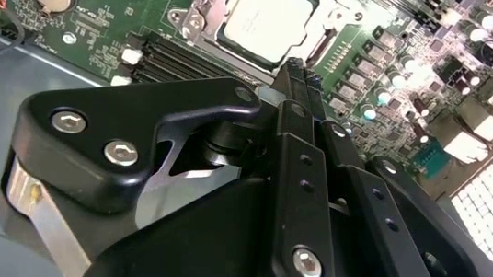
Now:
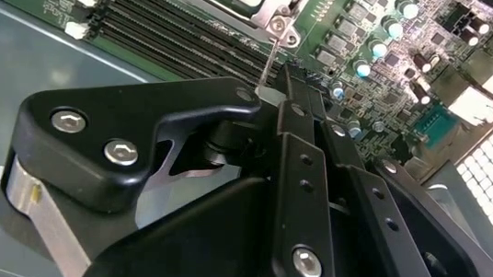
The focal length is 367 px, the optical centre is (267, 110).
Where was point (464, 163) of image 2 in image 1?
[457, 195]
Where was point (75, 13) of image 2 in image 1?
[121, 69]
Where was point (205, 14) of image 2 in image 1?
[231, 66]
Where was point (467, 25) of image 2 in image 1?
[461, 77]
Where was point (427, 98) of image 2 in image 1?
[425, 138]
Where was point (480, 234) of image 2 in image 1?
hidden
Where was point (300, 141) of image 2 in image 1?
on the gripper
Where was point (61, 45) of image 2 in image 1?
hidden
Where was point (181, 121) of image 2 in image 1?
on the gripper
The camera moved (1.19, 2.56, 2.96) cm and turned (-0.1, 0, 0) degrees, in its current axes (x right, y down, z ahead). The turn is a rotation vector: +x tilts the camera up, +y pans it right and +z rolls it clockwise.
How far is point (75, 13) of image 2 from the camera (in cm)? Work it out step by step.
Same point in image 1: (121, 69)
Lens distortion: small
Corrected for the turn = (121, 69) rotated by (0.1, 0, 0) degrees = (121, 68)
Disparity in y = 68 - 13 = 55 px
Pixels from centre = 68 - 110 = -42 px
Depth = (focal length * move down - pixels from centre * move ahead) / disparity = (367 * 2.56 - (-42) * 2.96) / 55 = (939.52 - (-124.32)) / 55 = 1063.84 / 55 = 19.3 cm
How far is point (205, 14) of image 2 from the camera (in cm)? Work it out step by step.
Same point in image 1: (231, 66)
Lens distortion: small
Corrected for the turn = (231, 66) rotated by (0.1, 0, 0) degrees = (231, 65)
Disparity in y = 65 - 14 = 51 px
Pixels from centre = 65 - 110 = -45 px
Depth = (focal length * move down - pixels from centre * move ahead) / disparity = (367 * 2.56 - (-45) * 2.96) / 51 = (939.52 - (-133.2)) / 51 = 1072.72 / 51 = 21.0 cm
